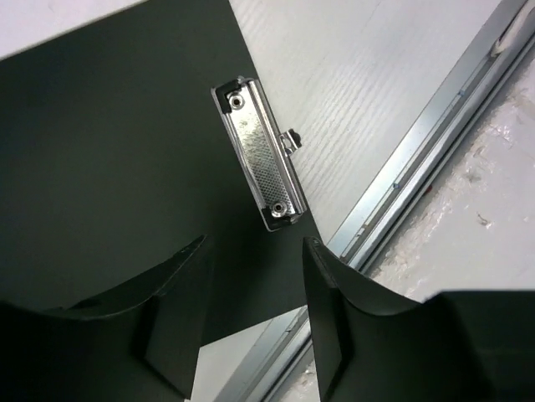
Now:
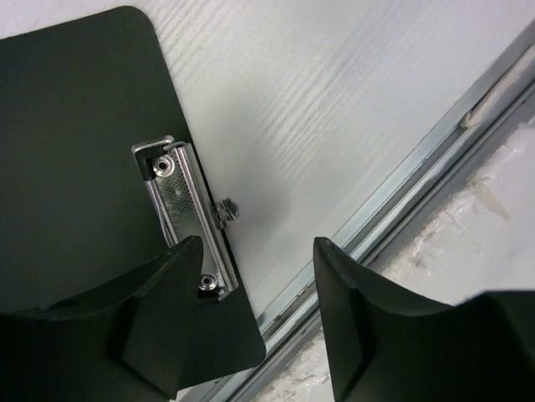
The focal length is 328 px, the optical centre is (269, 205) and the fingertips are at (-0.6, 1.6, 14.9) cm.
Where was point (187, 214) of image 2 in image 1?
[258, 144]
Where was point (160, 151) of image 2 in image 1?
[234, 85]
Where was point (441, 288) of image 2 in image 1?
[500, 204]
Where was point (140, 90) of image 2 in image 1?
[215, 39]
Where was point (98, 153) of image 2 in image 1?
[184, 94]
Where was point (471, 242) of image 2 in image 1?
[521, 153]
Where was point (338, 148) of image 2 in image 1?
[380, 79]
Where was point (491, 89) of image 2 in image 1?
[517, 14]
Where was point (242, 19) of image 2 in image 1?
out of view
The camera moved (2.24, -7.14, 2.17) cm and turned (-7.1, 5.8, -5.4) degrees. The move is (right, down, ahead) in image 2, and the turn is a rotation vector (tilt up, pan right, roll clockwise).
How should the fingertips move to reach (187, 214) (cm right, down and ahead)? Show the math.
Same point in image 1: (258, 144)
Lens distortion: small
Corrected for the turn = (258, 144) rotated by (7.1, -5.8, 5.4) degrees = (232, 98)
Disparity in y = 98 - 214 = -116 px
Pixels from centre = 98 - 205 = -107 px
Depth = (focal length * move down - pixels from centre * move ahead) / disparity = (328 * (-7.14) - (-107) * 2.17) / (-116) = (-2341.92 - (-232.19)) / (-116) = -2109.73 / (-116) = 18.2 cm
Right of the camera = (x - centre x) * depth / focal length = (187 - 269) * 18.2 / 328 = -4.5 cm
Down from the camera = (y - centre y) * depth / focal length = (214 - 205) * 18.2 / 328 = 0.5 cm
Offset = (right, down, depth) - fingertips = (-4.5, 0.5, 18.2) - (-0.6, 1.6, 14.9) = (-3.9, -1.1, 3.3) cm
Between the fingers? no
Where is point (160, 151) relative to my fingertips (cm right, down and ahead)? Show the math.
Same point in image 1: (234, 85)
Lens distortion: small
Corrected for the turn = (234, 85) rotated by (7.1, -5.8, 5.4) degrees = (211, 30)
Disparity in y = 30 - 151 = -121 px
Pixels from centre = 30 - 205 = -175 px
Depth = (focal length * move down - pixels from centre * move ahead) / disparity = (328 * (-7.14) - (-175) * 2.17) / (-121) = (-2341.92 - (-379.75)) / (-121) = -1962.17 / (-121) = 16.2 cm
Right of the camera = (x - centre x) * depth / focal length = (160 - 269) * 16.2 / 328 = -5.4 cm
Down from the camera = (y - centre y) * depth / focal length = (151 - 205) * 16.2 / 328 = -2.7 cm
Offset = (right, down, depth) - fingertips = (-5.4, -2.7, 16.2) - (-0.6, 1.6, 14.9) = (-4.8, -4.3, 1.3) cm
Between the fingers? no
